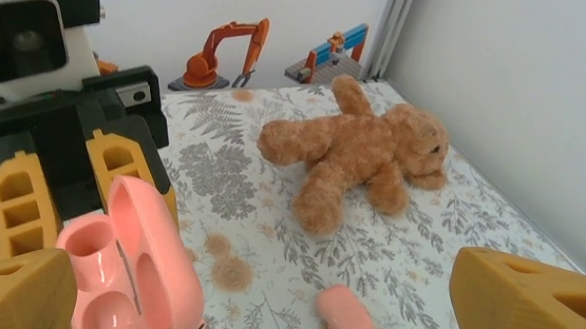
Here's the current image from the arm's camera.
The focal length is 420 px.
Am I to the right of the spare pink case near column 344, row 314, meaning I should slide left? No.
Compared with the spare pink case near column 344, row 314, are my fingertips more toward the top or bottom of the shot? Top.
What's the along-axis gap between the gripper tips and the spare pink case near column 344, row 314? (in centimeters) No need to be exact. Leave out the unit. 23
